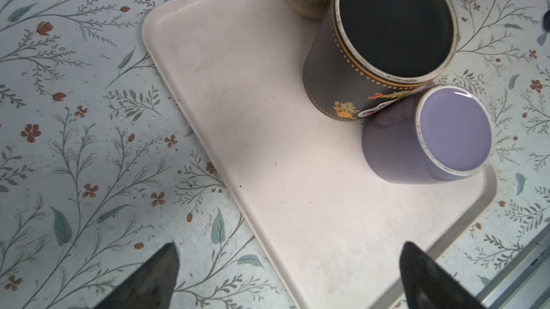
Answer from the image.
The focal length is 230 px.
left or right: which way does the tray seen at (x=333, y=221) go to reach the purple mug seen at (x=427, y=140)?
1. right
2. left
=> 1
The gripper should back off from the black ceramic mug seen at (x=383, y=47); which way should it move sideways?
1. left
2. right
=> 1
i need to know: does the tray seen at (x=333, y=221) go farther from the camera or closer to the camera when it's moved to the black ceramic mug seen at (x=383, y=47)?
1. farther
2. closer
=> 2
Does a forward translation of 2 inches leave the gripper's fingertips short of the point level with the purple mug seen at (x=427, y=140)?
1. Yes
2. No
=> 1
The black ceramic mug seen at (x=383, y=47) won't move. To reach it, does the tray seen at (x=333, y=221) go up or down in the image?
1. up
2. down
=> 1
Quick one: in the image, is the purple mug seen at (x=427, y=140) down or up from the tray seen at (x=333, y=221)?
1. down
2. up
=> 2
